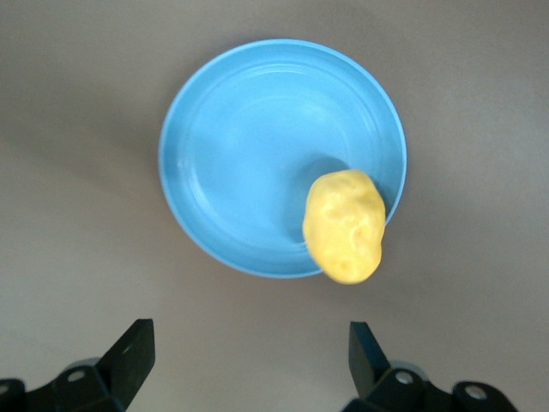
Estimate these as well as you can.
**which way to slide the potato so it lines up with the gripper, left or right in the photo?**
left

**right or left: where does the plate at x=257, y=154 have to go to get to the potato?**
right

**Image-space vertical direction needed to move the plate at x=257, y=154 onto the potato: up or down?**
down

